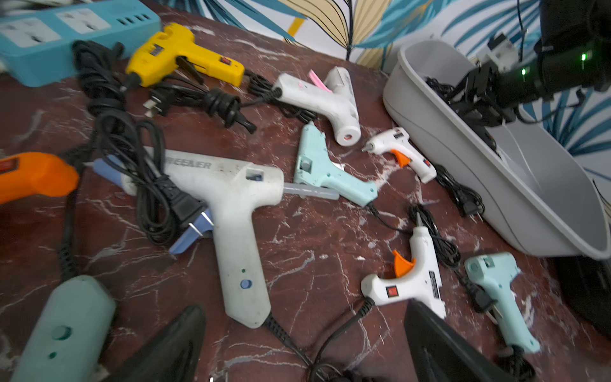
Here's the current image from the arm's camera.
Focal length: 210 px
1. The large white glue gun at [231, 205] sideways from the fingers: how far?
Just about 6.8 centimeters left.
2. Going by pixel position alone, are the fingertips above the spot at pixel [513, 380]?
Yes.
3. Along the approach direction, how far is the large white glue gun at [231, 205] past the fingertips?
10.9 centimeters ahead.
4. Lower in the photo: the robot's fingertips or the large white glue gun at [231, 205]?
The robot's fingertips are lower in the photo.
